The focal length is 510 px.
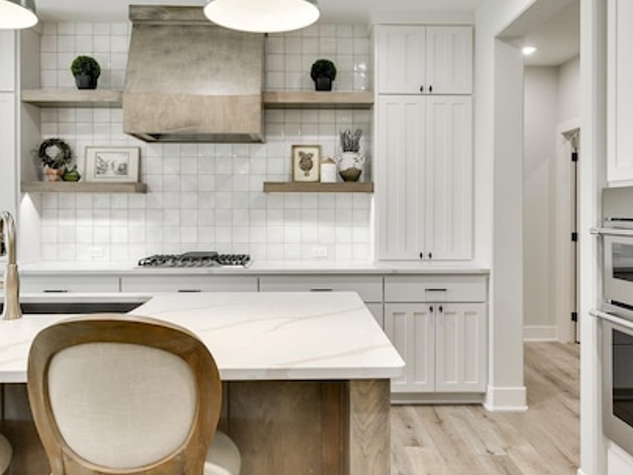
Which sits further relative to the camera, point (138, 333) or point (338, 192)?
point (338, 192)

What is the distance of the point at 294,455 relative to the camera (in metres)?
1.63

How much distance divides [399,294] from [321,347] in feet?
6.72

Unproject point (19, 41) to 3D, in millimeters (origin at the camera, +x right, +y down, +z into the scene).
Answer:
(-2067, -1368, 3495)

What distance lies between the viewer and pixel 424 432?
3.09 metres

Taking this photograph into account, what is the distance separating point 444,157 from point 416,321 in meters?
1.16

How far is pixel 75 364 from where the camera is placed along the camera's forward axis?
1.12 m

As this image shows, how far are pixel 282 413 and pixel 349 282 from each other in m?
1.84

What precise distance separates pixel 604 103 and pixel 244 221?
2.58 metres

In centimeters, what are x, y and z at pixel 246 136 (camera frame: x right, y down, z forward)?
(-50, -72, 358)

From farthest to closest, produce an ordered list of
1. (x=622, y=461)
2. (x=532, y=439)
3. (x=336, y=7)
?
1. (x=336, y=7)
2. (x=532, y=439)
3. (x=622, y=461)

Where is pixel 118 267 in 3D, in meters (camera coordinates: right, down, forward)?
(-1.33, 0.20, 3.44)

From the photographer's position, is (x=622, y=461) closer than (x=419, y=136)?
Yes

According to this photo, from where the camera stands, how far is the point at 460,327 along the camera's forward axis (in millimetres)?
3481

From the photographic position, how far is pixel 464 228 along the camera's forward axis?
11.9 feet

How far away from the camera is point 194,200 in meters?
3.93

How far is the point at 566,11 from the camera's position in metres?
3.56

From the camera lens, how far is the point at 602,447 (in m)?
2.18

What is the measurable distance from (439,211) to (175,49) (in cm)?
214

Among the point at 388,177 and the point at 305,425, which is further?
the point at 388,177

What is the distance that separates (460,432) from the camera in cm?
309

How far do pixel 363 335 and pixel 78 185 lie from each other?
2.78m

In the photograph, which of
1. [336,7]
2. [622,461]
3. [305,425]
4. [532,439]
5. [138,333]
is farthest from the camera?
[336,7]
